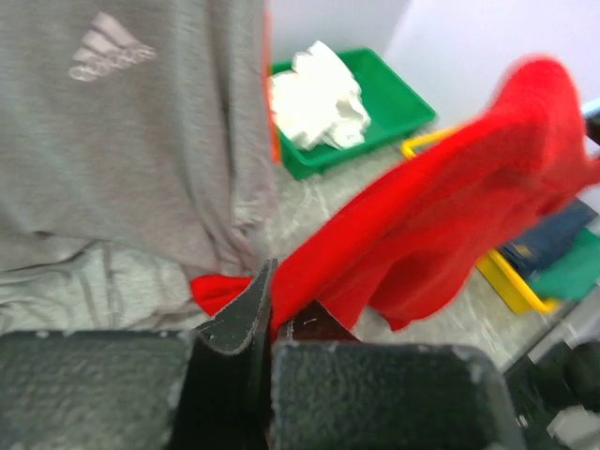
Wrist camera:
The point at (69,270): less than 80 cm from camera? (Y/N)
Y

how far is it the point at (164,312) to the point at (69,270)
11.1 cm

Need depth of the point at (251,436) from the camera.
7.3 cm

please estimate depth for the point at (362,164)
71.9 cm

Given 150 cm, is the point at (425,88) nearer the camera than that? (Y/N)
Y

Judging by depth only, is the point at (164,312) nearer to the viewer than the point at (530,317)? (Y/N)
Y

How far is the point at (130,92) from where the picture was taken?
26.5 cm

